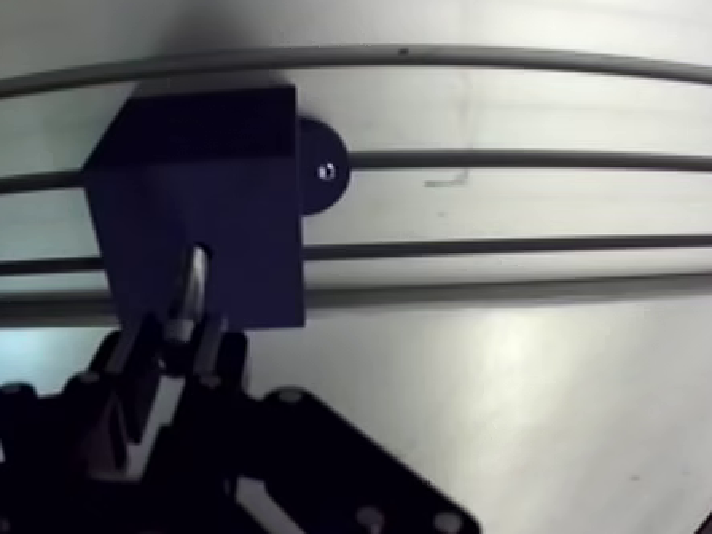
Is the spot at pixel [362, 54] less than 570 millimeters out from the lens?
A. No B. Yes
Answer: B
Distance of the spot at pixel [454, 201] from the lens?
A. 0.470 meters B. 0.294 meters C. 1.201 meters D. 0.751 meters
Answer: B
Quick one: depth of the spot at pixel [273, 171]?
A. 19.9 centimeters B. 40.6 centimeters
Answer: A
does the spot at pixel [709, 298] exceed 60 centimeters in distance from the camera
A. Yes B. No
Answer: B
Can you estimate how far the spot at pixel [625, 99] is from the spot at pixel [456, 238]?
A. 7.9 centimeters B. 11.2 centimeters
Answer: B
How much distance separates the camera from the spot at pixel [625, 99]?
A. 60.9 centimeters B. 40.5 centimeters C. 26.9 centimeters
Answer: C
